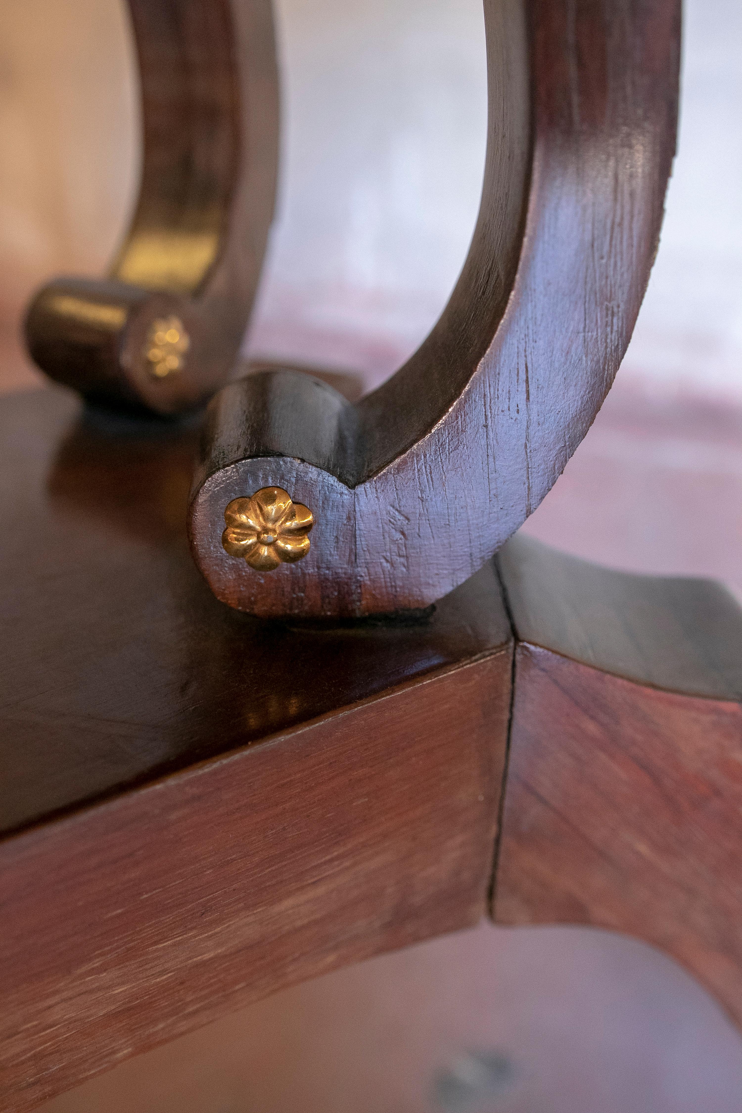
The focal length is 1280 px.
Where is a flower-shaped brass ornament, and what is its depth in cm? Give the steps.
Position in the image: (267, 529)
Edges: (224, 531), (311, 528)
Apparent size = √((311 - 224)² + (531 - 528)²) = 87 px
Real size ≈ 1.8 cm
Distance from the camera = focal length · real size / apparent size = 1280 · 1.8 / 87 = 26.5 cm
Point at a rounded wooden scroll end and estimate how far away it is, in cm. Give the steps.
Position in the image: (119, 345)
Edges: (28, 312), (217, 383)
Apparent size = √((217 - 28)² + (383 - 312)²) = 202 px
Real size ≈ 5.9 cm
Distance from the camera = focal length · real size / apparent size = 1280 · 5.9 / 202 = 37.4 cm
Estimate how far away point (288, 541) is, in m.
0.261
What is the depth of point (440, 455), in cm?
25.9
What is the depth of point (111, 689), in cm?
25.6
